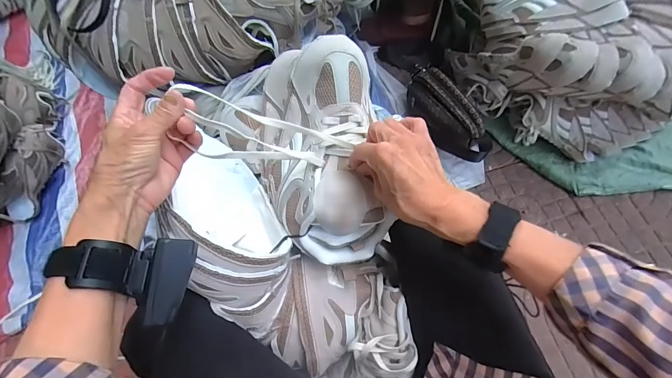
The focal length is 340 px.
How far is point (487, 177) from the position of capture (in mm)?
849

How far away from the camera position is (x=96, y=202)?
0.833 feet

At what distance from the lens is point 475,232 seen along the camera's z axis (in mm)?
278

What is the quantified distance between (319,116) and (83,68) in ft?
1.277

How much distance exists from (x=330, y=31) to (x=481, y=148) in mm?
438

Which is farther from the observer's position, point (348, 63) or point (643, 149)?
point (643, 149)

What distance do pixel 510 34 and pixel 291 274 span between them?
0.649m

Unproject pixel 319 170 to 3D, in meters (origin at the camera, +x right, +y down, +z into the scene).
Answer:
(-0.018, -0.021, 0.370)

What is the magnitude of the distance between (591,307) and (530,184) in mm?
675

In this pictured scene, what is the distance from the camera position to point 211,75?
51.7cm

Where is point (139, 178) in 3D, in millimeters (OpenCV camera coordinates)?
(-162, -8, 277)

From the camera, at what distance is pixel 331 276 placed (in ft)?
1.399

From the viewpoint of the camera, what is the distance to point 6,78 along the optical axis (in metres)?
0.800

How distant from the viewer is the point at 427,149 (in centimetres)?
32.2

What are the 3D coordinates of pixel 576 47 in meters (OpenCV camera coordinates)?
(0.438, -0.257, 0.612)

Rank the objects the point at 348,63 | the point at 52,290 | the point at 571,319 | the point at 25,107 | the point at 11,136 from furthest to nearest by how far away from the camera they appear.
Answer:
the point at 25,107 → the point at 11,136 → the point at 348,63 → the point at 571,319 → the point at 52,290

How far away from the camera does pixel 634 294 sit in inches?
8.79

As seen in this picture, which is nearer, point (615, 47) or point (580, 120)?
point (615, 47)

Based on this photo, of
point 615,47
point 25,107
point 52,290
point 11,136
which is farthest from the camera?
point 25,107

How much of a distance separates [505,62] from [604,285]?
594 millimetres

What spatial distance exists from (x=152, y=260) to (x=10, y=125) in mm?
777

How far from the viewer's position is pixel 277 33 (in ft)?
1.699

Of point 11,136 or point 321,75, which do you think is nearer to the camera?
point 321,75
